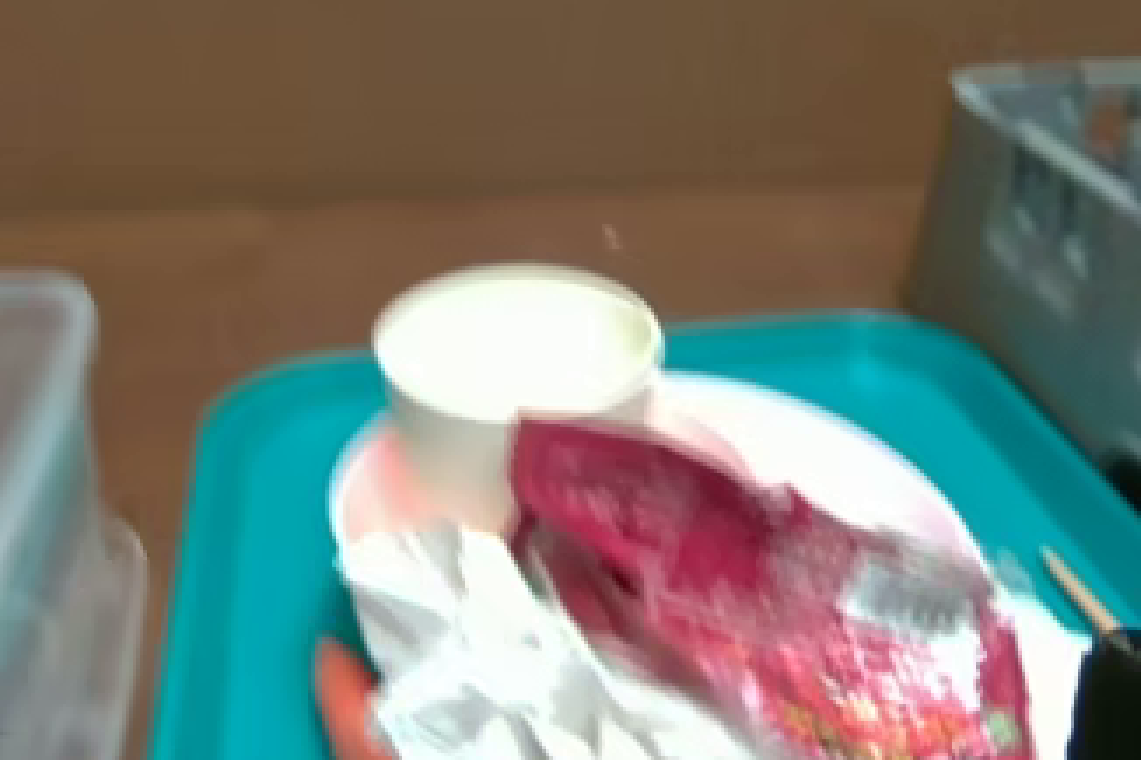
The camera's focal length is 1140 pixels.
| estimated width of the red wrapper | 5.2 cm |
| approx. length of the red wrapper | 12.3 cm |
